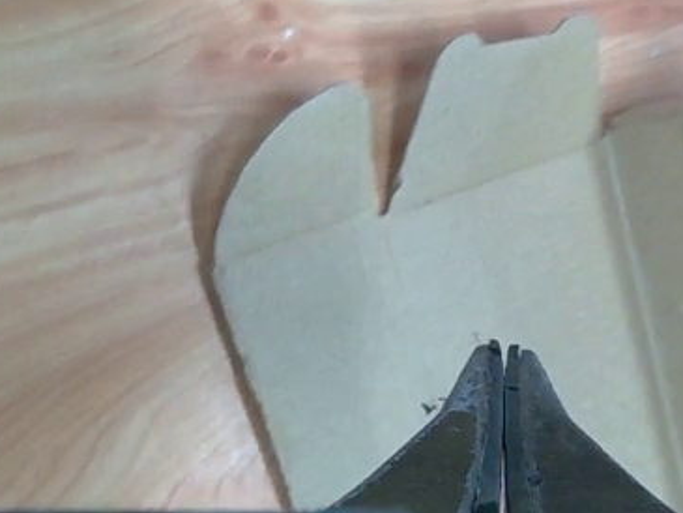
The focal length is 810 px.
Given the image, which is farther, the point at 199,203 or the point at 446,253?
the point at 446,253

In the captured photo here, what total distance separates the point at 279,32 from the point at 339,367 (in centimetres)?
8.9

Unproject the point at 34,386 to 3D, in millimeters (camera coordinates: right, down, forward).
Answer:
(-64, 28, 190)

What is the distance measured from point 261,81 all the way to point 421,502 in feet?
0.501

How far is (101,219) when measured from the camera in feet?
0.644

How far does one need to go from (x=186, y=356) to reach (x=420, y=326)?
66 mm

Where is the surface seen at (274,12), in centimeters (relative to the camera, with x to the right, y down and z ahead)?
(-1.6, -6.2, 21.4)

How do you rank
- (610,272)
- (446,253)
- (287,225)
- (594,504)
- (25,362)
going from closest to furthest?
1. (594,504)
2. (25,362)
3. (287,225)
4. (446,253)
5. (610,272)

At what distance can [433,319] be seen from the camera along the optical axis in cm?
23.5

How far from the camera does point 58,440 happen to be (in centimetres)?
19.2

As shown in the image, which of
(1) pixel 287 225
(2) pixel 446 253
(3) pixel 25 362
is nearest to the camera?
(3) pixel 25 362

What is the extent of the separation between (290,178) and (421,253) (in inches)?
1.74

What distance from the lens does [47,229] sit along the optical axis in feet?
0.628

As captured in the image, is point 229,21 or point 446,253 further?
point 446,253

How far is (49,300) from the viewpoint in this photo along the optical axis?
0.629 ft

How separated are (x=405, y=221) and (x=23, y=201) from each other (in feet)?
0.310

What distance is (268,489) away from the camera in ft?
0.701

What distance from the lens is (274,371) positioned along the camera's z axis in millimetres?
214

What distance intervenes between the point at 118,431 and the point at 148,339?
0.071 ft

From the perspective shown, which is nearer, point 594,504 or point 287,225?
point 594,504

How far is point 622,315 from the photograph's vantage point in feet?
0.889

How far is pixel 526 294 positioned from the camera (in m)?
0.251

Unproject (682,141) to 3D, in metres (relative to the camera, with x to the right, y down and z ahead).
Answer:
(0.114, -0.039, 0.257)
